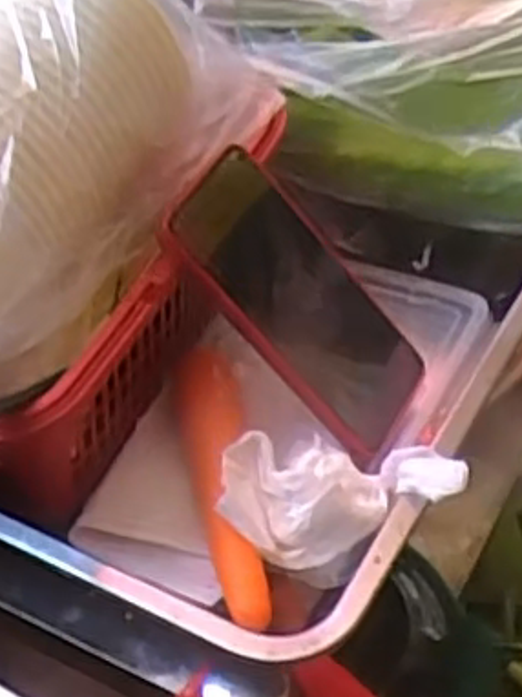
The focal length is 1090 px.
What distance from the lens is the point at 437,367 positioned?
2.037 ft

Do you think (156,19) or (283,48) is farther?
(283,48)

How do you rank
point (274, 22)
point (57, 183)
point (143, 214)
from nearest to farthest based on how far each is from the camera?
point (57, 183) < point (143, 214) < point (274, 22)

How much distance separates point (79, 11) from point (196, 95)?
85 millimetres

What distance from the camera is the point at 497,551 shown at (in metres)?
0.97

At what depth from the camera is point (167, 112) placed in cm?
54.2

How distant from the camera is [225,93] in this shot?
58.0 cm

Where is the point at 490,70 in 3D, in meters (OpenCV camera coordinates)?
(0.115, -0.140, 0.582)

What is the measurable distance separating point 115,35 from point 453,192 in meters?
0.22

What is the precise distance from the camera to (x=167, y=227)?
0.52 metres

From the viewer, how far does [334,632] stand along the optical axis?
462mm

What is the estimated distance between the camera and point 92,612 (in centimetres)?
52.2

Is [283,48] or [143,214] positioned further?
[283,48]

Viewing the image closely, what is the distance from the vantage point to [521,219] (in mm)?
628

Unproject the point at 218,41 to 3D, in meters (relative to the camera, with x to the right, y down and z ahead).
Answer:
(-0.023, -0.155, 0.575)

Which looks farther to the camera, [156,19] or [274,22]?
[274,22]

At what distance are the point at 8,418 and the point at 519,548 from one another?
63.4 cm

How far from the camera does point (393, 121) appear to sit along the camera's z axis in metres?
0.60

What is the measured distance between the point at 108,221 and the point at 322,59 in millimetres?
164

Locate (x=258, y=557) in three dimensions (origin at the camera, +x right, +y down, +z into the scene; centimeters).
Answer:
(-0.1, 9.6, 49.4)

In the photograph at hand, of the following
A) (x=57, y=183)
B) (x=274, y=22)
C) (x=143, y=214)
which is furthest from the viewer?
(x=274, y=22)

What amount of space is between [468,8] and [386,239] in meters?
0.14

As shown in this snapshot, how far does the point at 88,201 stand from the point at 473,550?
53.0 centimetres
